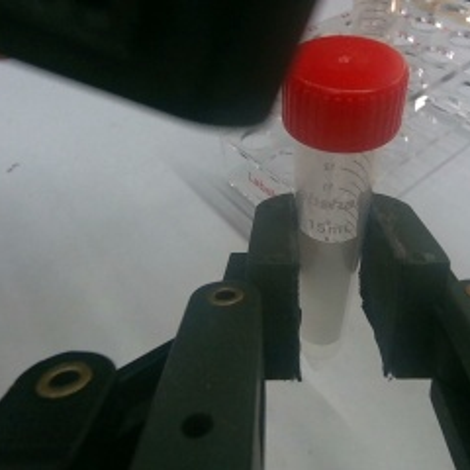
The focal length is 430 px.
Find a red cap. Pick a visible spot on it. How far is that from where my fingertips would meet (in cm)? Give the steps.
Where the fingertips would meet: pixel (332, 267), depth: about 11.2 cm
Red cap: pixel (343, 89), depth: about 6.2 cm
Forward = object depth - fingertip depth = 6.2 - 11.2 = -5.0 cm
Right of the fingertips: about -0.2 cm
Down from the fingertips: about -3.0 cm
Straight-line distance = sqrt(forward^2 + right^2 + down^2) = sqrt((-5.0)^2 + (-0.2)^2 + (-3.0)^2) = 5.8 cm
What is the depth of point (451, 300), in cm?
7.5
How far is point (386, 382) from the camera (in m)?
0.171
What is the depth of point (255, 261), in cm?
7.7
